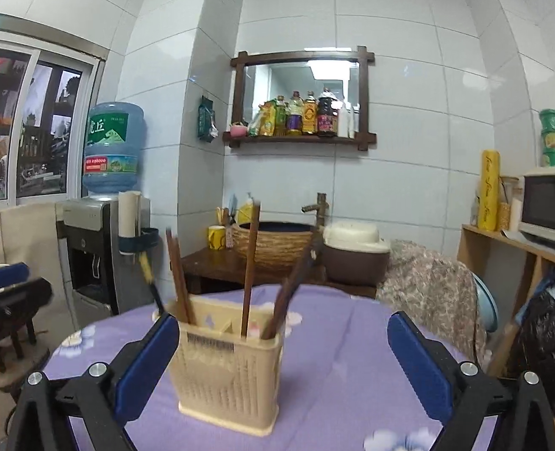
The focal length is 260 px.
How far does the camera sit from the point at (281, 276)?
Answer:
0.889 m.
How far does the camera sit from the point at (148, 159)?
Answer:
1.049 m.
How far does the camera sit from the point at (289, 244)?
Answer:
0.908 m.
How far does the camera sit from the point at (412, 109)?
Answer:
1.094 m.
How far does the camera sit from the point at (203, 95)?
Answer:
1.097 m.
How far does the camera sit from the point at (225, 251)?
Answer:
1.206 m.
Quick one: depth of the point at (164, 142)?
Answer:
1.018 m.
